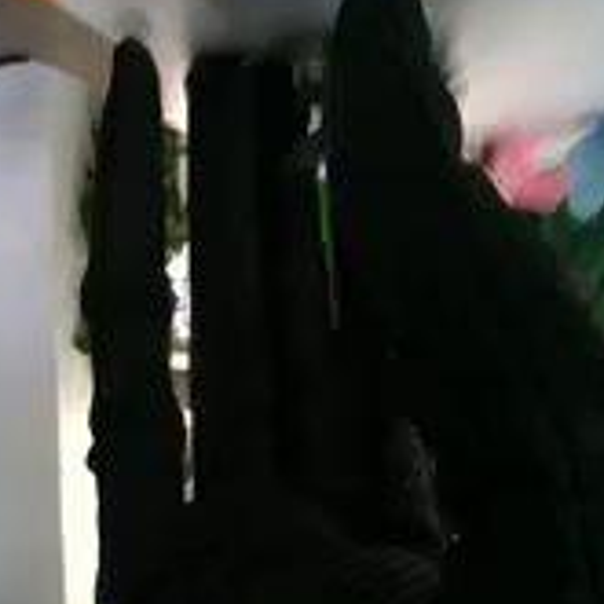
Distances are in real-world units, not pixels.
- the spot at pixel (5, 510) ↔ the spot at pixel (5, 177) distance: 4ft
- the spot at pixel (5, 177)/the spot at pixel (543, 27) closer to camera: the spot at pixel (543, 27)
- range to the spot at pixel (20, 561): 8ft
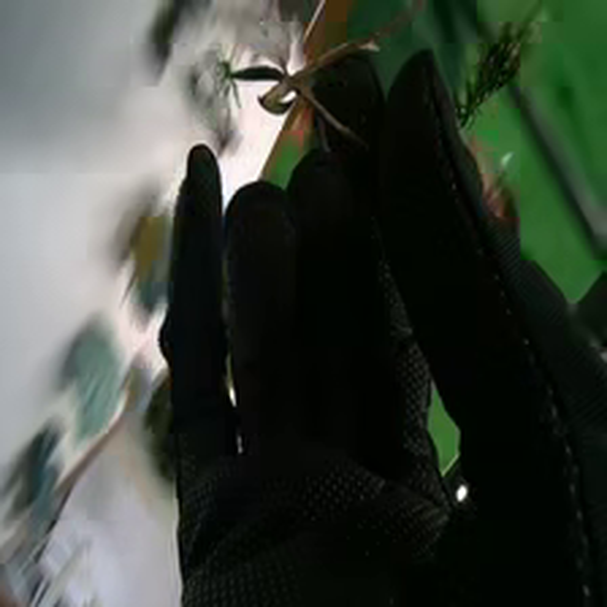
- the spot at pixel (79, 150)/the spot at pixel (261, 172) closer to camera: the spot at pixel (79, 150)
